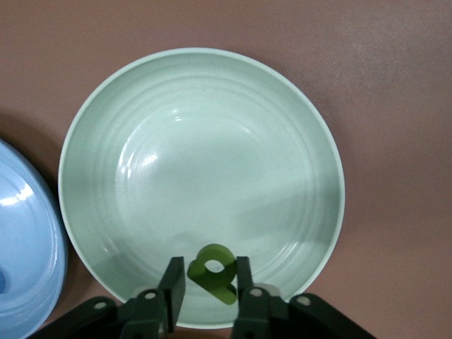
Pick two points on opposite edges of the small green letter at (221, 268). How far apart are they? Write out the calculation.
Real size: about 2.4 cm
Opposite edges: (206, 290), (232, 254)
Apparent size = sqrt((232 - 206)^2 + (290 - 254)^2) = 44 px
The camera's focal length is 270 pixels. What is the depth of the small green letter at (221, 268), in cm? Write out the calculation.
Distance = focal length * real size / apparent size = 270 * 2.4 / 44 = 14.7 cm
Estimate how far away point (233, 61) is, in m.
0.170
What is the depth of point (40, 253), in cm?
23.3
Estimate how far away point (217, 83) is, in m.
0.189
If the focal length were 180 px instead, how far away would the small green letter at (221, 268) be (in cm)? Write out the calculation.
Distance = focal length * real size / apparent size = 180 * 2.4 / 44 = 9.8 cm
